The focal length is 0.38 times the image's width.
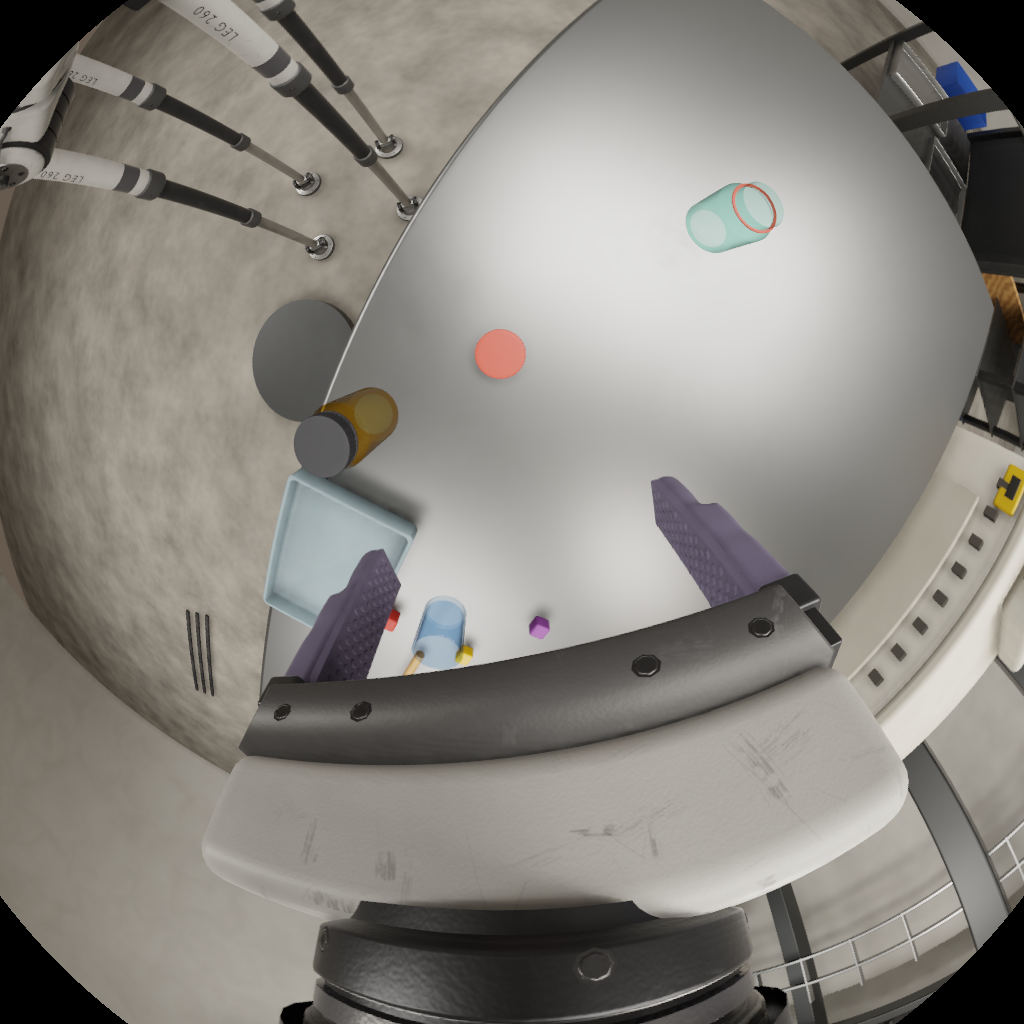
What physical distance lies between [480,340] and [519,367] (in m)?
0.051

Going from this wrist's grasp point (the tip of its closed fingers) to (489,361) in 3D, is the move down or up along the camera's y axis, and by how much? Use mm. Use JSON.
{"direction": "up", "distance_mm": 169}

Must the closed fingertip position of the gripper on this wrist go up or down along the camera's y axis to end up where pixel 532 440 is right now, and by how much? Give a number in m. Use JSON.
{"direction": "up", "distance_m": 0.093}

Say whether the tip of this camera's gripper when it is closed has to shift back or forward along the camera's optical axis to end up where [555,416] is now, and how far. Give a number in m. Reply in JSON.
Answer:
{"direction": "forward", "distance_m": 0.277}

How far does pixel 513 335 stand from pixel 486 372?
1.94 inches

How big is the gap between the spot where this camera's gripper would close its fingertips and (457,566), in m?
0.376

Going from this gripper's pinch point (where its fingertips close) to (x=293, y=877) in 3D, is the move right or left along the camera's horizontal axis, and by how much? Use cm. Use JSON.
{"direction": "left", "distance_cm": 3.3}

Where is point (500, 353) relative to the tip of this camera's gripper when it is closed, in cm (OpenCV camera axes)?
(-1.5, -17.7, 23.1)

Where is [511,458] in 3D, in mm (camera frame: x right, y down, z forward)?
(-1, -63, 451)

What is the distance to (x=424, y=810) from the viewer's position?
0.040 metres

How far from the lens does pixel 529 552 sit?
0.506m

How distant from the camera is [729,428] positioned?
432mm

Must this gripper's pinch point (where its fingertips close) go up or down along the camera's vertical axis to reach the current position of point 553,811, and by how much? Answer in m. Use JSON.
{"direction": "down", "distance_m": 0.027}

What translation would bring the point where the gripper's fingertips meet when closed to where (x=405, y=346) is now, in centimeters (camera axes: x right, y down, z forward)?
(-12.1, -19.4, 24.0)

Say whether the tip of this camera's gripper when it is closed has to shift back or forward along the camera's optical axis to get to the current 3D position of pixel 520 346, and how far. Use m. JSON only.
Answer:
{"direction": "forward", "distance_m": 0.228}

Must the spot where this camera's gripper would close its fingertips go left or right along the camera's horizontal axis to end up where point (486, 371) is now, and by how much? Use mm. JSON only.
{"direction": "left", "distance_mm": 30}

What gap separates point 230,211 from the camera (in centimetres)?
50.5

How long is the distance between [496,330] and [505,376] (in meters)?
0.051

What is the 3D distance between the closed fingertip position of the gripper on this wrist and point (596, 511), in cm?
34.5

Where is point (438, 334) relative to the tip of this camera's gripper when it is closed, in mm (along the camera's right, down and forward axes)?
(-83, -205, 235)
